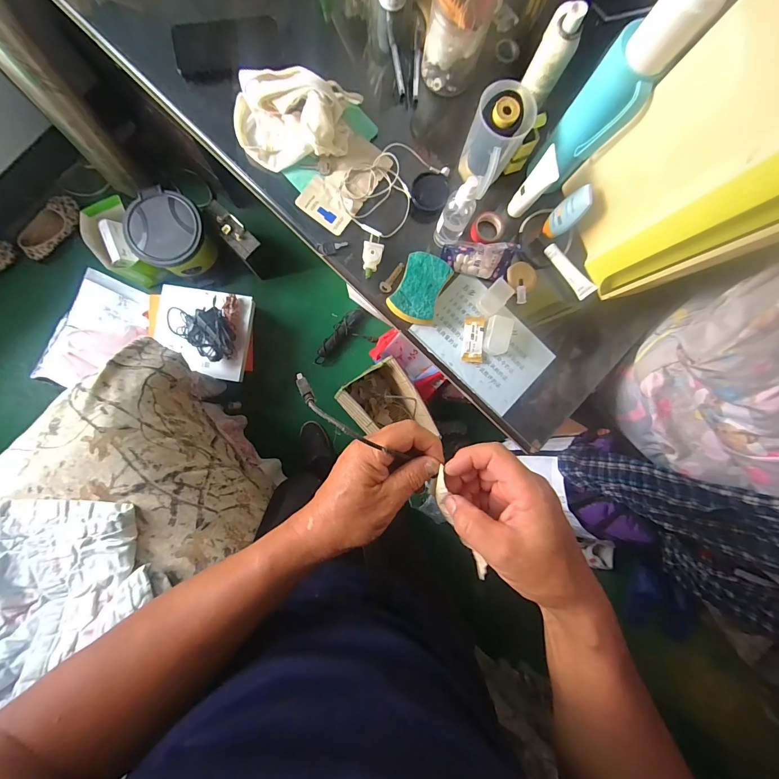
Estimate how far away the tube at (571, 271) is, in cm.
56.2
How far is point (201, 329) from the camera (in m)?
1.056
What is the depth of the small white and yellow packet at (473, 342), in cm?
56.2
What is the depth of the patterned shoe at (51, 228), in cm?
119.5
